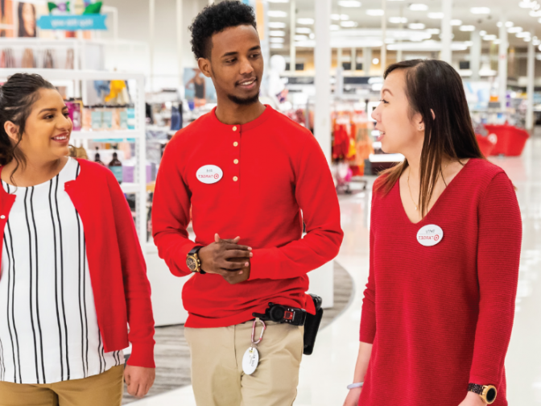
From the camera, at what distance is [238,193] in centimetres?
185

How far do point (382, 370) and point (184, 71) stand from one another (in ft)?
26.0

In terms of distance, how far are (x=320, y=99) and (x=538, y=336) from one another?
2.16 meters

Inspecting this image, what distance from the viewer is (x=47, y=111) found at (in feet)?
6.10

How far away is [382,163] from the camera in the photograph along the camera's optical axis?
42.8 ft

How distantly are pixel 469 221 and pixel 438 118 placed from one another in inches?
9.0

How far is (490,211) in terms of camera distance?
4.88 ft

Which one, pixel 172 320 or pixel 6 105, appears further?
pixel 172 320

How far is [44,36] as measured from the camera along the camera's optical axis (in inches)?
335

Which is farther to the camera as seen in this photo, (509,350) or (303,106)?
(303,106)

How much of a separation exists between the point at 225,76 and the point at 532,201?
10593 mm

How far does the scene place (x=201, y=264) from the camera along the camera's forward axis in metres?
1.77

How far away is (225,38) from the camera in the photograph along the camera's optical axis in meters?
1.82

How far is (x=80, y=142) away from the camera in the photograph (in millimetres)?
4984

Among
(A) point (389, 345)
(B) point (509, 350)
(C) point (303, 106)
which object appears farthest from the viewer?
(C) point (303, 106)

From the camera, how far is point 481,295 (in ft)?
4.96

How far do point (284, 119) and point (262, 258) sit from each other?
38cm

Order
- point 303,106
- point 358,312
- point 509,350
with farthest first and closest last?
point 303,106, point 358,312, point 509,350

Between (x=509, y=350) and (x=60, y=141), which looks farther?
(x=509, y=350)

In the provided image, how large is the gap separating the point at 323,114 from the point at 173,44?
1302 centimetres

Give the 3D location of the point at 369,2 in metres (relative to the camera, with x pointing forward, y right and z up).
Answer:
(20.89, 2.71, 5.50)

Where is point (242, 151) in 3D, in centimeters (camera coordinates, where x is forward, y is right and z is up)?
(187, -7, 13)

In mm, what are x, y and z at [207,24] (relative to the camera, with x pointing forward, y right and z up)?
(1856, -156, 439)
